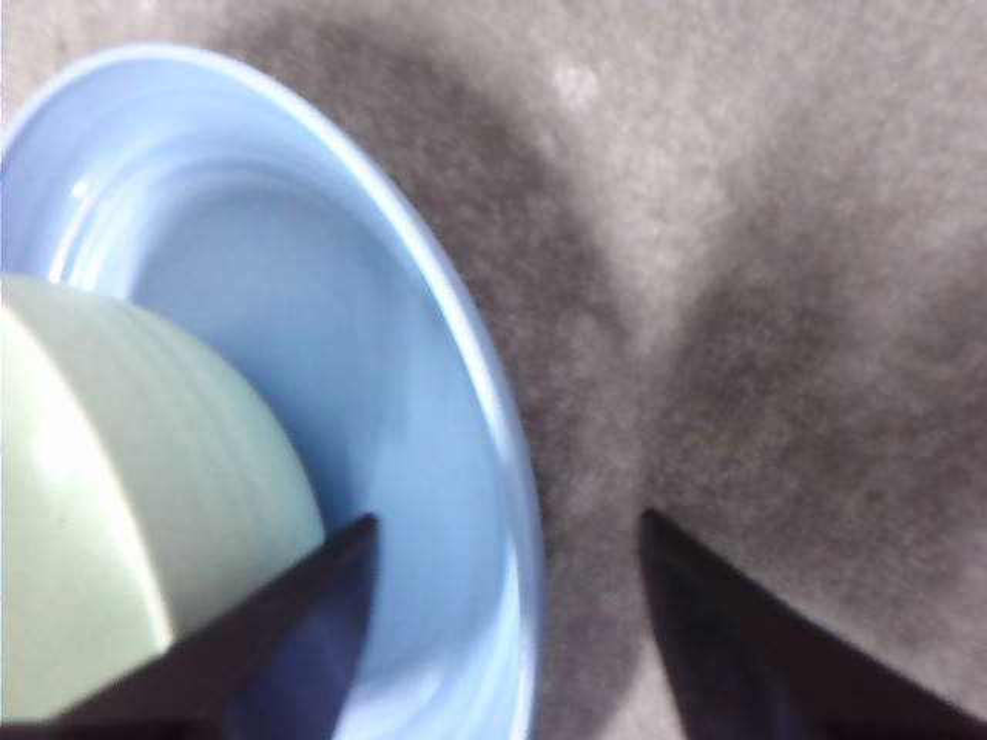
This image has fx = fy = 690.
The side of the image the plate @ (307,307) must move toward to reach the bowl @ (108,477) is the left.
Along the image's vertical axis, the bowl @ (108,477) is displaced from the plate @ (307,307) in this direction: down.
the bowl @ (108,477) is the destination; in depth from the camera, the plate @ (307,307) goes closer
